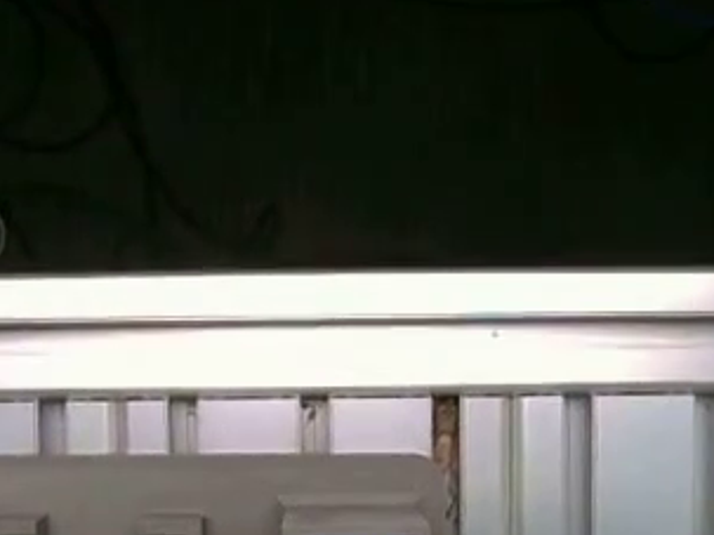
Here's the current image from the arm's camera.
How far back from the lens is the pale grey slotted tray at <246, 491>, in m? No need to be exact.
The pale grey slotted tray at <246, 491> sits about 0.27 m away.

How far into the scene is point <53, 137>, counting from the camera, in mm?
Its depth is about 1133 mm.

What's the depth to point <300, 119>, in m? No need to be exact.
1.15 m or so.

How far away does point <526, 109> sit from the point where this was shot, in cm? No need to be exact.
I'd say 116 cm.

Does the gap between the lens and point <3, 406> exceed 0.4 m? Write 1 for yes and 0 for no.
0

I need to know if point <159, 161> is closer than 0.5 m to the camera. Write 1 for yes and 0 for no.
0

